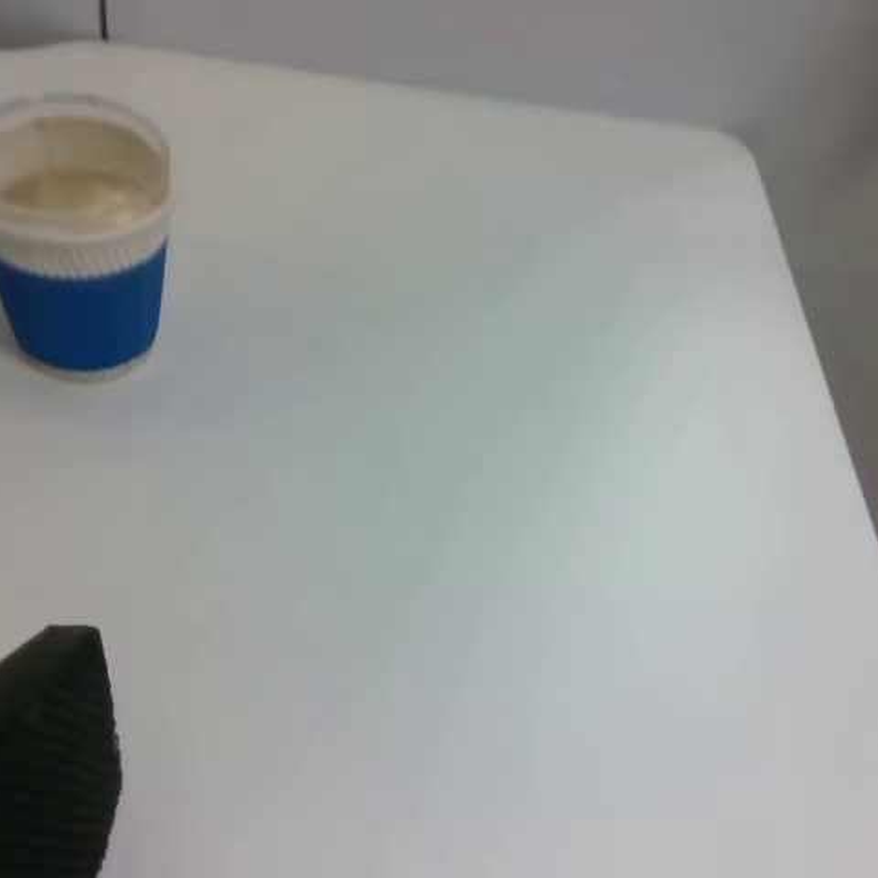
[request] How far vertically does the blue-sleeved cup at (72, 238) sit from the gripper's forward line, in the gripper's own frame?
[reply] About 0.2 centimetres up.
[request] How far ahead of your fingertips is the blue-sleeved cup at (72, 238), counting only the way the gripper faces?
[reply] 22.6 centimetres.
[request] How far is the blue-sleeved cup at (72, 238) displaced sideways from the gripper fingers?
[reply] Something like 11.5 centimetres left.
